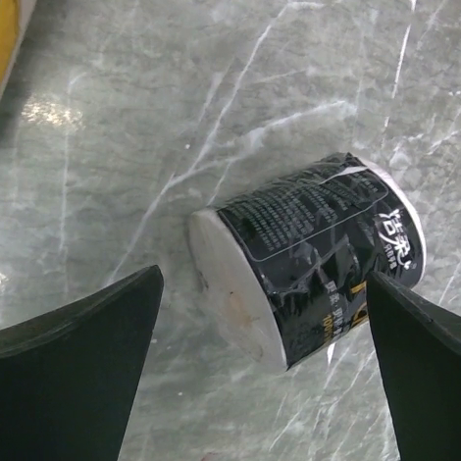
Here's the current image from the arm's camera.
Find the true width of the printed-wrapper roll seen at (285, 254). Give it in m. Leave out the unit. 0.090
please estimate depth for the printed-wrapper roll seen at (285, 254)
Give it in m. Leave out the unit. 0.178
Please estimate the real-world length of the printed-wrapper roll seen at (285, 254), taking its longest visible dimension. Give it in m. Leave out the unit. 0.148
